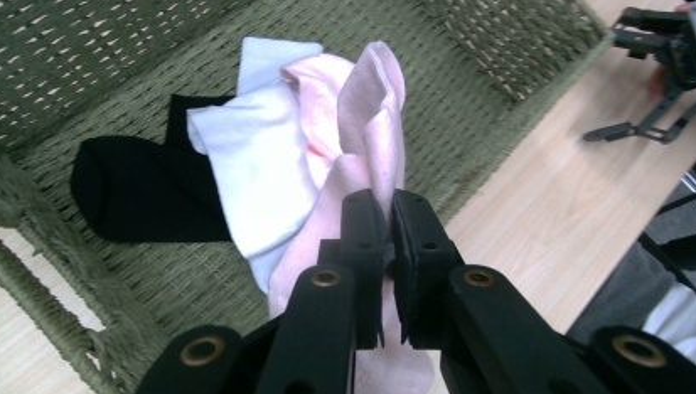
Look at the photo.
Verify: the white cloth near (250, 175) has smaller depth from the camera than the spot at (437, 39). Yes
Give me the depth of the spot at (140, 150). 26.8 cm
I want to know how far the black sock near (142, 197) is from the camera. 27.4 cm
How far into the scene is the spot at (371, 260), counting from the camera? 7.9 cm
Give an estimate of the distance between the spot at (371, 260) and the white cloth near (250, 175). 21.5 cm
